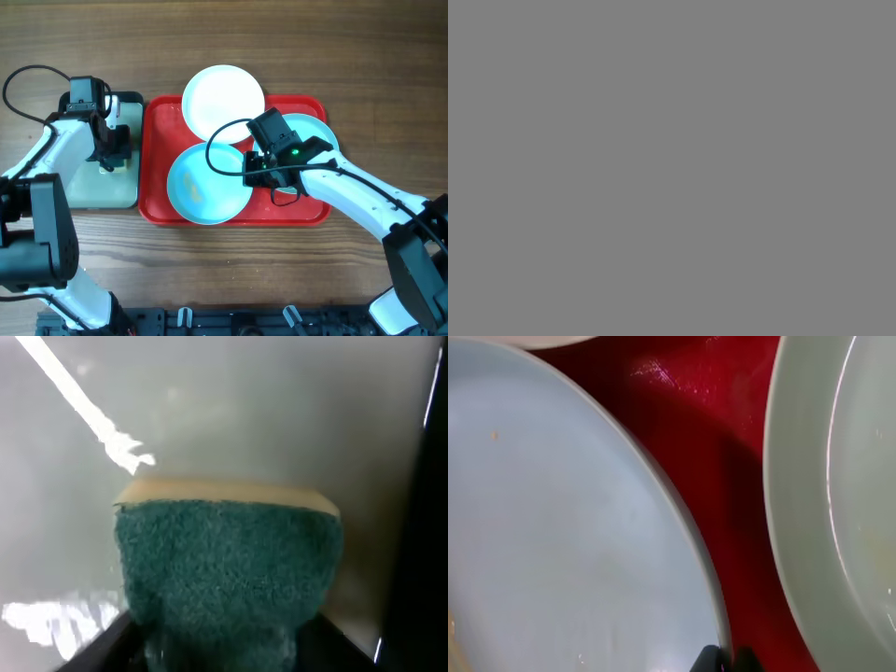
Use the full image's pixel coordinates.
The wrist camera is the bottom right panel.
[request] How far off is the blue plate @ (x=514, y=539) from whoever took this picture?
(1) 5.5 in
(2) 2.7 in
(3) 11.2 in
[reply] 1
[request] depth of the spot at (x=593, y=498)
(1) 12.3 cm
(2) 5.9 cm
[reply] 1
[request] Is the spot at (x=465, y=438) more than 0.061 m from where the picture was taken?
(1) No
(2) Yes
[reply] 2
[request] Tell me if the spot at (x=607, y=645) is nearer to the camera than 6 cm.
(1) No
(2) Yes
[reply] 1
